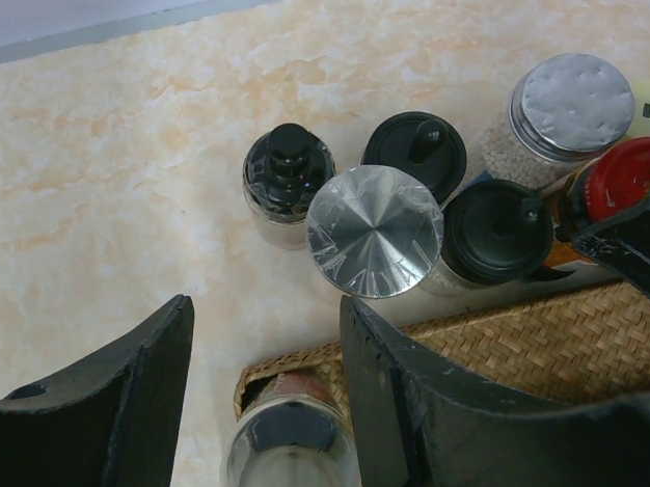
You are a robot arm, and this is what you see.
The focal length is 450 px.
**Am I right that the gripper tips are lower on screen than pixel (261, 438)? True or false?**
False.

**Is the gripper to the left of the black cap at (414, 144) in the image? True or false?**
True.

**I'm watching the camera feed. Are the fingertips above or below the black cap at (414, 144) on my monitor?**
Below.

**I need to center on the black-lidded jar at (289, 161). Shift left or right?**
Right.

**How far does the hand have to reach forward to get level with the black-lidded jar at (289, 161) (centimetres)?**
12.2 centimetres.

